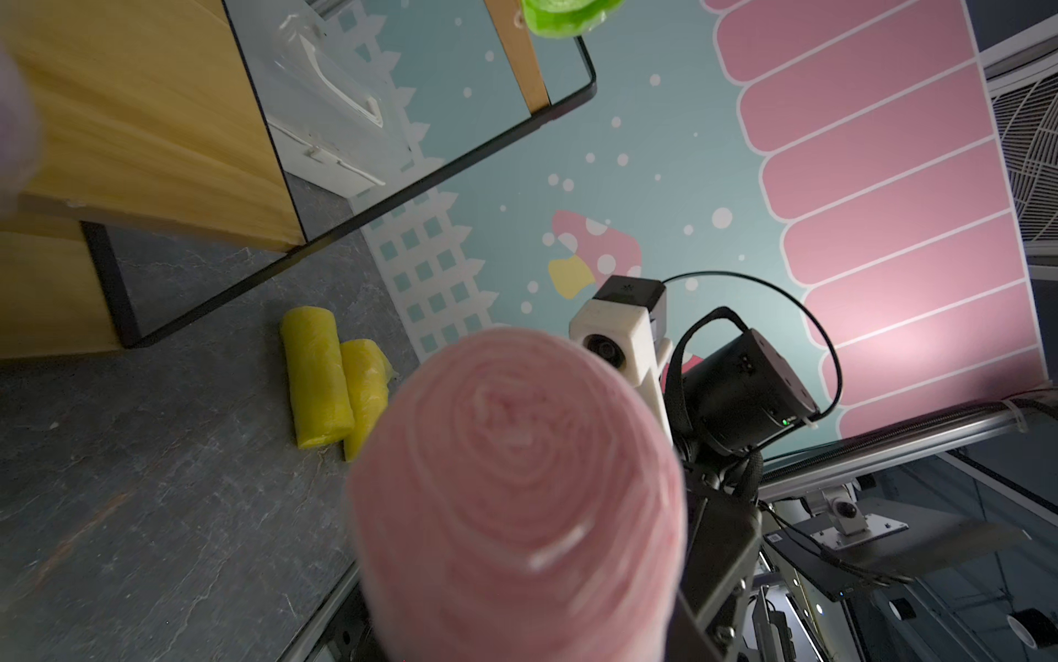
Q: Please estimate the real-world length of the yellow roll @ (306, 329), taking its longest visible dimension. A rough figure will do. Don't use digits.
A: Thirteen centimetres
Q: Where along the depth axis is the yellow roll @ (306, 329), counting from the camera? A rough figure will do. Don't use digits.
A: Thirty-eight centimetres
